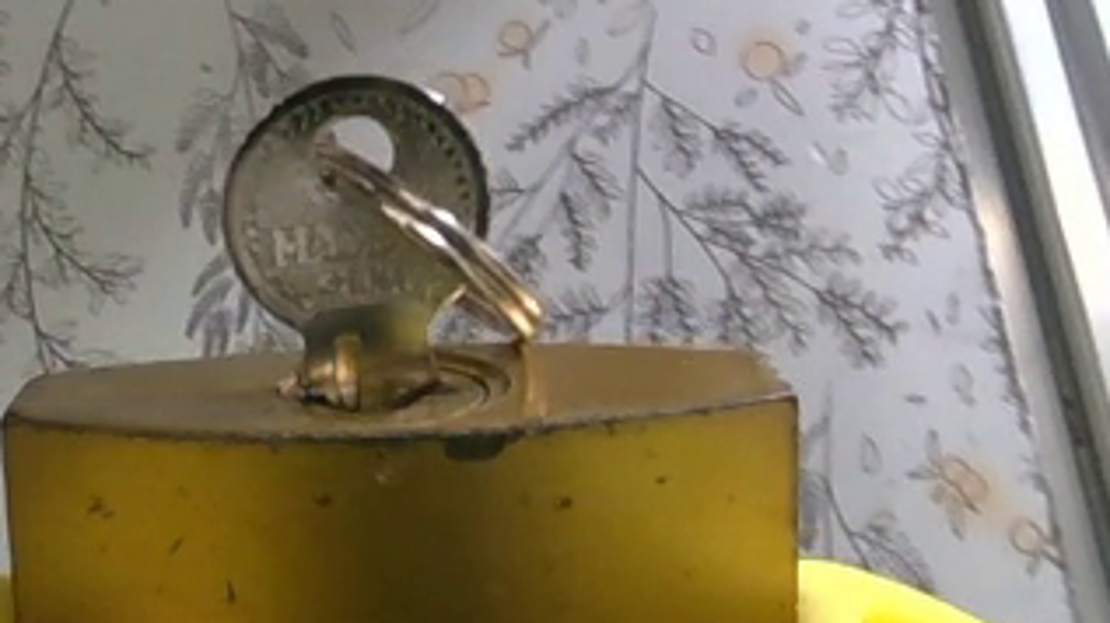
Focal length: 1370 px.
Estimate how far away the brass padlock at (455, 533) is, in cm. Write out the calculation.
True span ~ 4.7 cm
Endpoints: (8, 533), (796, 533)
Span in pixels = 796 - 8 = 788 px
Distance = focal length * true span / span in pixels = 1370 * 4.7 / 788 = 8.2 cm
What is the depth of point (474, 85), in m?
0.307
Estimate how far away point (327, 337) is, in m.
0.084
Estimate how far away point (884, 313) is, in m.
0.272
